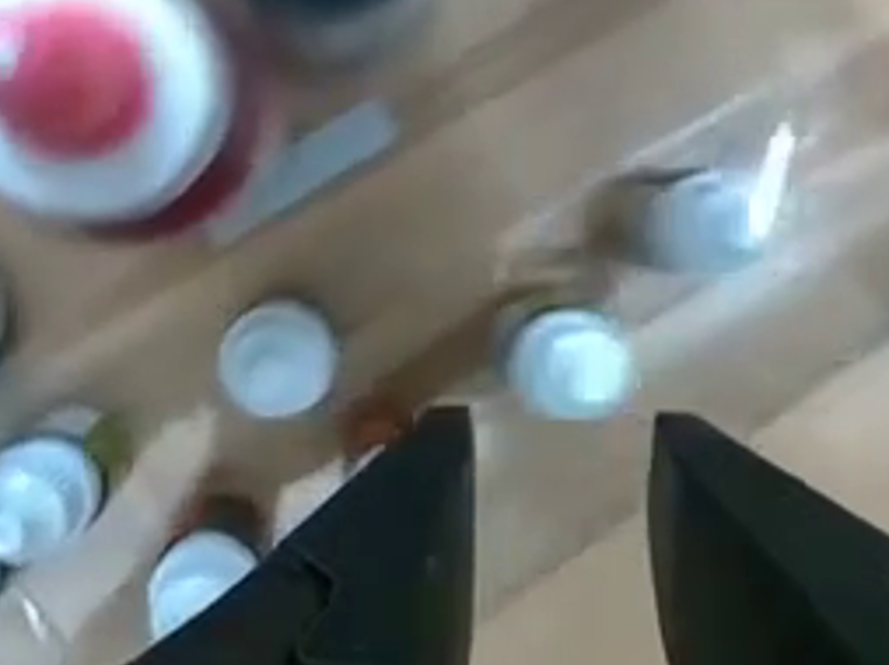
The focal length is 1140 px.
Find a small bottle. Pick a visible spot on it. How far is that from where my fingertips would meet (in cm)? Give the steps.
Where the fingertips would meet: pixel (583, 470), depth ~ 11.0 cm
Small bottle: pixel (106, 110), depth ~ 10.9 cm
Ahead = object depth - fingertip depth = 10.9 - 11.0 = -0.1 cm
Right of the fingertips ~ -4.6 cm
Down from the fingertips ~ -3.5 cm
Distance = sqrt(ahead**2 + right**2 + down**2) = sqrt((-0.1)**2 + (-4.6)**2 + (-3.5)**2) = 5.8 cm
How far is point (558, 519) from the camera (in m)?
0.224
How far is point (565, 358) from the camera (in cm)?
17.9
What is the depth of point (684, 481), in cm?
9.2
